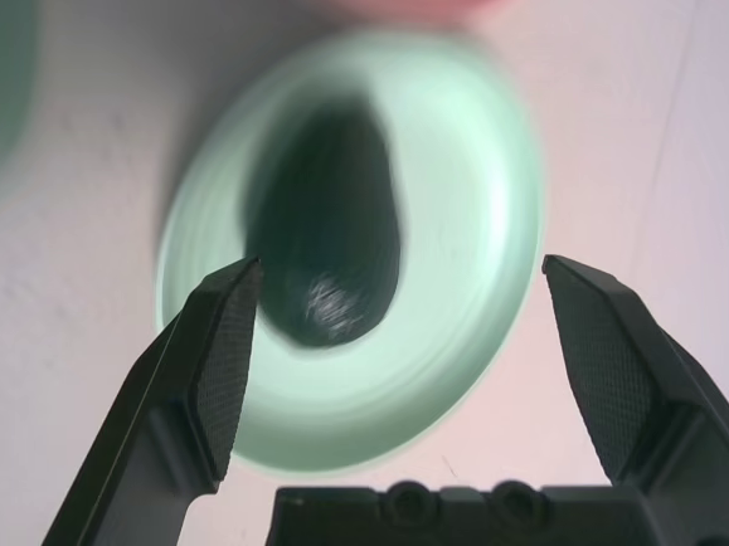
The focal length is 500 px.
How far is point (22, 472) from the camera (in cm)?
18.3
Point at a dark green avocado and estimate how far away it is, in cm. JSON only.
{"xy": [324, 230], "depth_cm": 19.4}
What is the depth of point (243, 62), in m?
0.18
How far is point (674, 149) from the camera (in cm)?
33.1
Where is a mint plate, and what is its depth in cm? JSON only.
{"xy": [470, 170], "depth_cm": 24.4}
